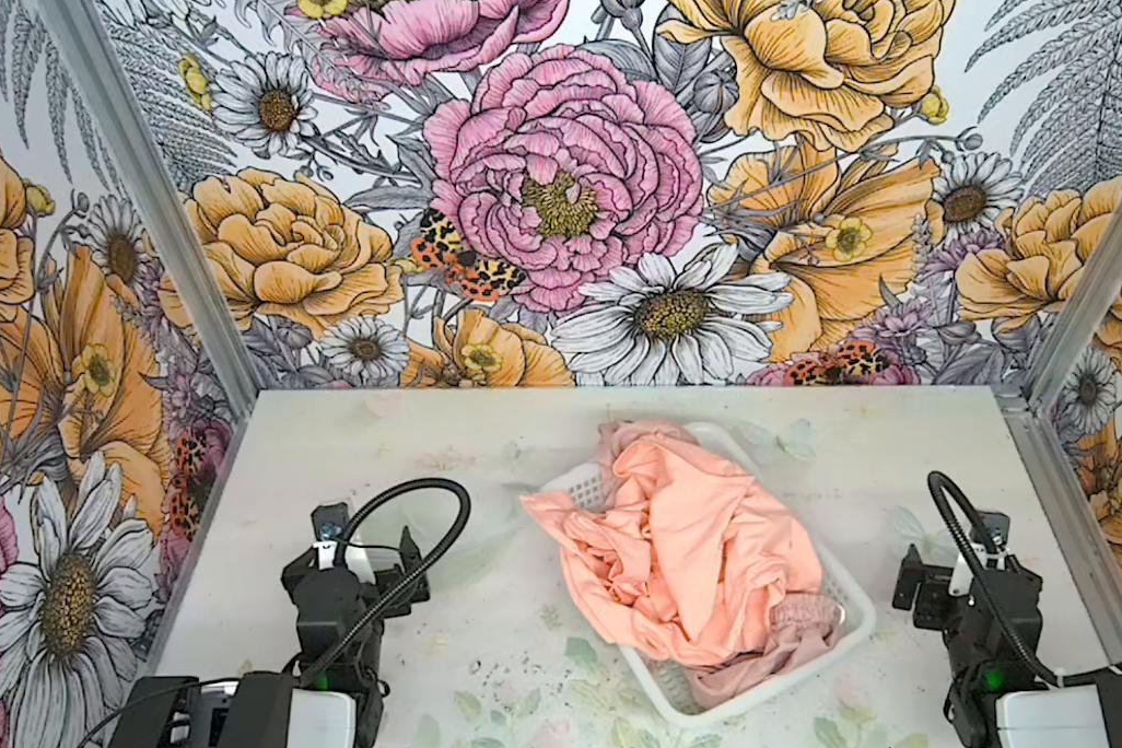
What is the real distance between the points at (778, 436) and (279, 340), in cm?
73.5
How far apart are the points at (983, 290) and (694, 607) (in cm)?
64.1
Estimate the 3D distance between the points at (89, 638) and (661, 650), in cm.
61.9
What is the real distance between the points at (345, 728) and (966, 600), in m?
0.560
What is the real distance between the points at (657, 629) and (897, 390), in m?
0.622
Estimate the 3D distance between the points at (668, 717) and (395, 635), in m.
0.358
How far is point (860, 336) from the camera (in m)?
1.207
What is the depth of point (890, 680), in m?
0.958
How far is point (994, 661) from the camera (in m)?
0.739
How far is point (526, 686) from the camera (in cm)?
94.3
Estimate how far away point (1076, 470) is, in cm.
120.3
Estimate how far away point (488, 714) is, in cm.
91.9
